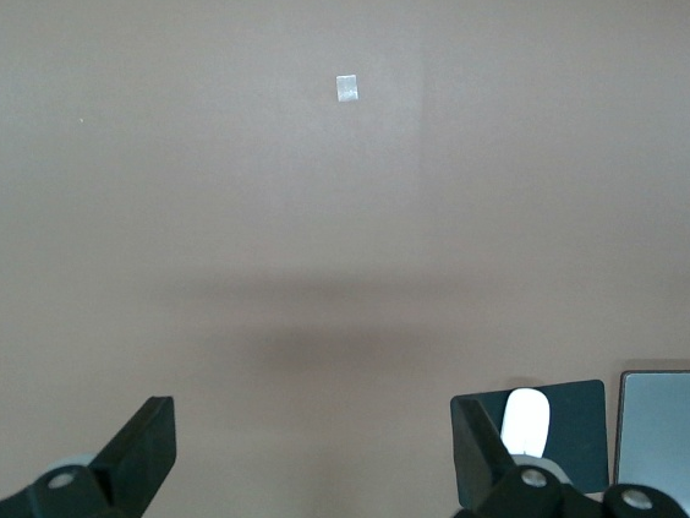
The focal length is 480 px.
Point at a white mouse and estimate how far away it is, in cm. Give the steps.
Position in the image: (527, 421)
Opposite edges: (522, 453), (529, 388)
Size in the image = sqrt((529 - 522)^2 + (453 - 388)^2) = 65 px
Real size: about 8.7 cm
Depth = focal length * real size / size in the image = 480 * 8.7 / 65 = 64.2 cm
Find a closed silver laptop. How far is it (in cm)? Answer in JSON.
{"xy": [678, 437], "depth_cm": 62.9}
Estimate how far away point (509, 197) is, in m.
0.596
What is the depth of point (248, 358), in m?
0.619
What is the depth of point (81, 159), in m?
0.586
